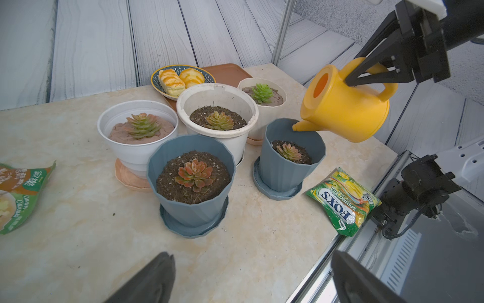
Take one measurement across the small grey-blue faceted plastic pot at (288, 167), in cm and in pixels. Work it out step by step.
True size ≈ 13.1 cm
Edge pixels: (264, 135), (309, 174)
Apparent size = √((309 - 264)² + (174 - 135)²) = 60 px
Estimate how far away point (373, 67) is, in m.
0.245
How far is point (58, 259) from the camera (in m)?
0.268
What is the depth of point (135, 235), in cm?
30.7
